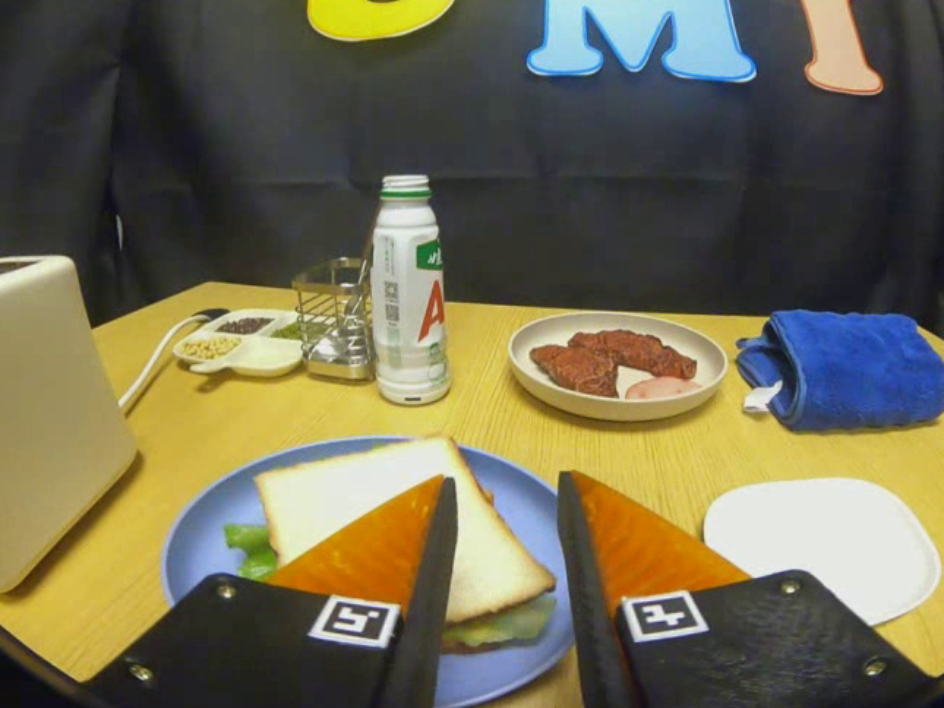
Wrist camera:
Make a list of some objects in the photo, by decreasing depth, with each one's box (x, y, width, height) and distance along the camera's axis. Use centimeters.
brown meat: [569, 329, 128, 50], 47.0 cm
white divided dish: [173, 309, 130, 68], 43.7 cm
metal wire rack: [293, 257, 80, 123], 42.6 cm
white bowl: [508, 312, 222, 109], 42.1 cm
brown meat: [530, 345, 88, 53], 41.6 cm
white bottle: [370, 174, 81, 231], 37.8 cm

